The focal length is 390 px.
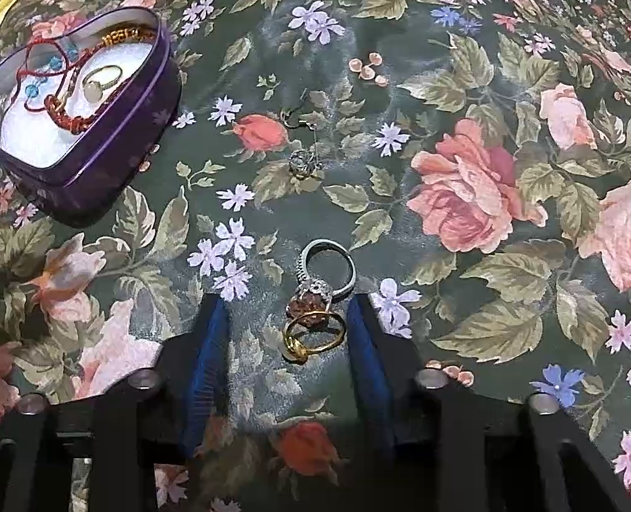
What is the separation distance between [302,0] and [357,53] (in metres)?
0.042

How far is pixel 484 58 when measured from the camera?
150 millimetres

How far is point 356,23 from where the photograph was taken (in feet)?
0.510

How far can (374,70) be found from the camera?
0.155 m

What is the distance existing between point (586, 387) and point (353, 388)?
0.222 feet

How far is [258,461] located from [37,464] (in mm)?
68

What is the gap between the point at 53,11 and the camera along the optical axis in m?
0.190

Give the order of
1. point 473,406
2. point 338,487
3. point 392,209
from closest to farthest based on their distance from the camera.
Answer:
1. point 473,406
2. point 338,487
3. point 392,209

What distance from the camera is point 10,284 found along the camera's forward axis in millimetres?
119

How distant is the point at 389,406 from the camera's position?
7.6 cm

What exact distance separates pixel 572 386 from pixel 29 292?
0.594 feet

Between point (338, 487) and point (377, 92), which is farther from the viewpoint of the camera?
point (377, 92)

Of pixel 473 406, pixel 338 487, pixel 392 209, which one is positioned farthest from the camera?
pixel 392 209

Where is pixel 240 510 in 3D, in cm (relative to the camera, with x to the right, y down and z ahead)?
(-2.0, 7.6, 9.4)

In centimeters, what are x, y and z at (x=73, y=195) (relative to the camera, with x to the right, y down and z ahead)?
(-9.0, -2.1, 12.3)

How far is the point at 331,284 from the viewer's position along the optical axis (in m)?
0.130

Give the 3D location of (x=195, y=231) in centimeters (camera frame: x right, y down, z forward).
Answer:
(-4.3, -0.8, 13.3)

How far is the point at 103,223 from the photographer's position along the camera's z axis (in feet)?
0.441

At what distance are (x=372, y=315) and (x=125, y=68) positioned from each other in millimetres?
146

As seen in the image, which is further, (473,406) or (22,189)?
(22,189)

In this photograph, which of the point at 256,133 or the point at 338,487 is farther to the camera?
the point at 256,133

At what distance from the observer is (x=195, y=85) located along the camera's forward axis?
0.164 metres

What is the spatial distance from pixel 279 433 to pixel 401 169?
10.4 centimetres
